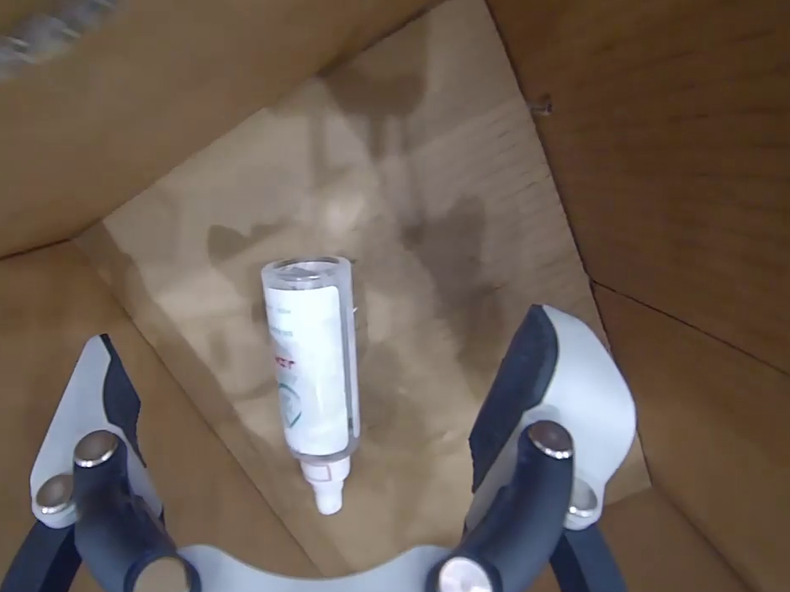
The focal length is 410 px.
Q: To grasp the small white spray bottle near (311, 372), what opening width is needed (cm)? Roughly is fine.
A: 4 cm
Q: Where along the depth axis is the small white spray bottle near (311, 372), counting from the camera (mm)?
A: 180 mm
